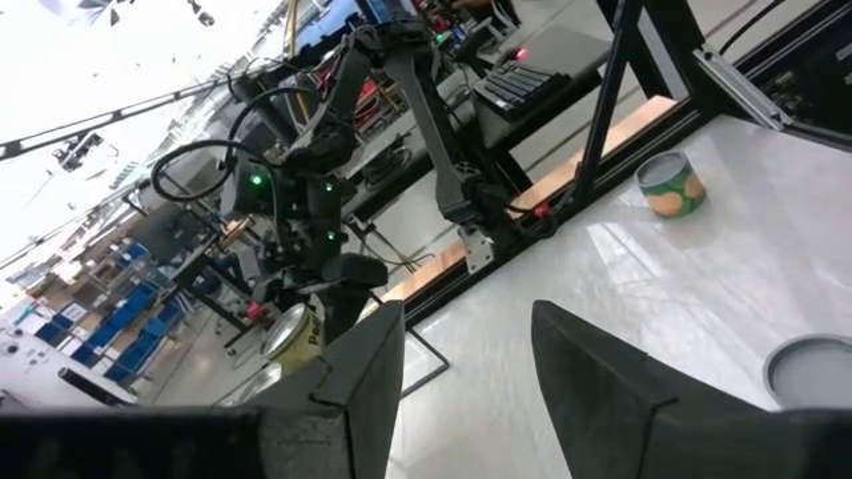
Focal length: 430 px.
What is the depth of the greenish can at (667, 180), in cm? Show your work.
Physical size ~ 8.1 cm
Edge pixels: (655, 157), (686, 214)
Size in the image = sqrt((686 - 655)**2 + (214 - 157)**2) = 65 px
Depth = focal length * physical size / size in the image = 430 * 8.1 / 65 = 53.6 cm
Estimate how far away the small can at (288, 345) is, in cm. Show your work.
Physical size ~ 5.8 cm
Edge pixels: (273, 361), (317, 316)
Size in the image = sqrt((317 - 273)**2 + (361 - 316)**2) = 63 px
Depth = focal length * physical size / size in the image = 430 * 5.8 / 63 = 39.6 cm
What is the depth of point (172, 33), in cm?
392.9
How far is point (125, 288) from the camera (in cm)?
474.0
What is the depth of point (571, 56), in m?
1.024
